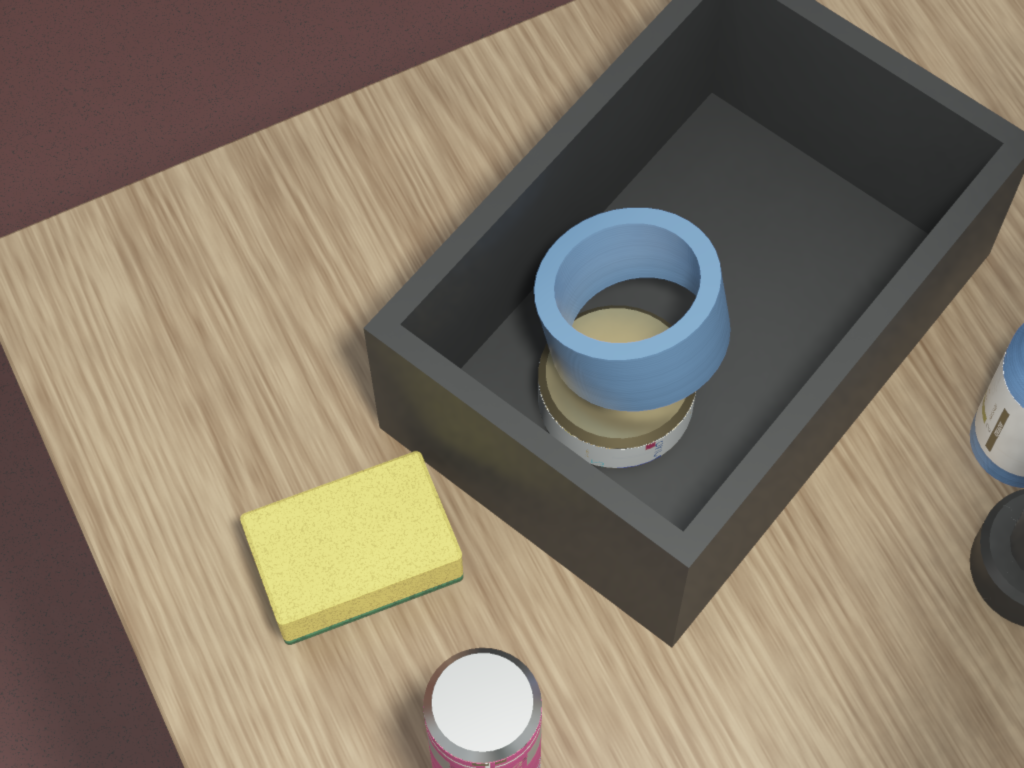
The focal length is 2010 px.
how far the can @ (483, 712) from the sponge @ (353, 547)
Measure in centimeters. A rough figure will do. Use a full sentence.
=> Measured in 3D, the distance from the can @ (483, 712) to the sponge @ (353, 547) is 17 centimetres.
Where along the depth axis is the surface at (734, 141), counting from the camera? Measure in centimeters. A rough figure will do. Use a full sentence.
=> Relative to the camera, the surface at (734, 141) sits at a depth of 117 centimetres.
Q: distance between the surface at (881, 46) and the surface at (37, 372)? Measure in centimeters. A rough figure will do. Use a full sentence.
=> The distance of the surface at (881, 46) from the surface at (37, 372) is about 49 centimetres.
Which one is more distant from the lens: the sponge @ (353, 547) or the can @ (483, 712)? Use a full sentence.
=> In this photo, of the sponge @ (353, 547) and the can @ (483, 712), the more distant one is the sponge.
Next: the surface at (184, 17) or the surface at (588, 262), which is closer to the camera? Use a full sentence.
=> Of the surface at (184, 17) and the surface at (588, 262), the lower depth value goes to the surface at (588, 262).
How long would a straight line from the surface at (734, 141) to the surface at (928, 619) be? Measure in centimeters. A rough figure will do. Use a full sentence.
=> The straight-line distance between the surface at (734, 141) and the surface at (928, 619) is 30 centimetres.
Camera-to-surface at (249, 524) range? Measure in centimeters. A rough figure will do. Use a full sentence.
=> The estimated depth of the surface at (249, 524) from the camera is 103 centimetres.
Let me check the distance from the surface at (249, 524) to the surface at (588, 262). Measure in centimeters. A rough figure will do. Use a full sentence.
=> Taking depth into account, the surface at (249, 524) and the surface at (588, 262) are 23 centimetres apart.
